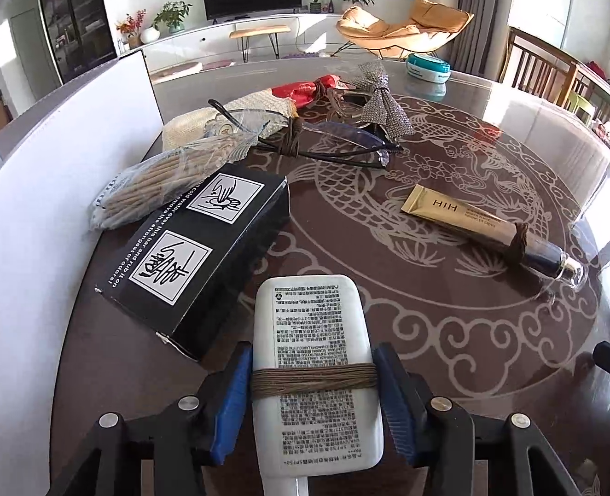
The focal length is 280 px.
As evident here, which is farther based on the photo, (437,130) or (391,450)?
(437,130)

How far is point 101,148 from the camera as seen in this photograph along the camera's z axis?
17.5cm

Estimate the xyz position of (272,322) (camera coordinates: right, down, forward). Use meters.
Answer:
(-0.014, 0.031, 0.115)

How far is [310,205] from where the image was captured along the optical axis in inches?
7.41

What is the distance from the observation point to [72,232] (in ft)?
0.48

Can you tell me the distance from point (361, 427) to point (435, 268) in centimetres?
10.4

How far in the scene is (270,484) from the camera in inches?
2.97

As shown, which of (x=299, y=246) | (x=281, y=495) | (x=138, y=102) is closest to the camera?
(x=281, y=495)

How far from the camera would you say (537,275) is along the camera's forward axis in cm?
14.9

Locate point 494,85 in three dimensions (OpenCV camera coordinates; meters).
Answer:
(0.387, -0.355, 0.425)

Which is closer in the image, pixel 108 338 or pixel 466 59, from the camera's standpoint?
pixel 108 338

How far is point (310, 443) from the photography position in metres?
0.08

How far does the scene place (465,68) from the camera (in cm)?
186.7

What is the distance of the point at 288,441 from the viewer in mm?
85

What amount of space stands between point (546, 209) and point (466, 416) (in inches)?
9.42

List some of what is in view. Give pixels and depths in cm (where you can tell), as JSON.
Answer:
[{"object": "red packet", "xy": [303, 91], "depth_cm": 26.1}, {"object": "clear cap", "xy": [544, 257]}, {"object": "woven pouch", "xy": [183, 131], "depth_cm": 20.2}, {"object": "sparkly bow", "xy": [381, 102], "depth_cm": 20.1}, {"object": "black box", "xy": [200, 252], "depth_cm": 12.5}, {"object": "white sunscreen tube", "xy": [315, 353], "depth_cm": 10.6}]

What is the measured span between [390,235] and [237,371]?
123mm

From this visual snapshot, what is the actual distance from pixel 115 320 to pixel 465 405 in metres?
0.20
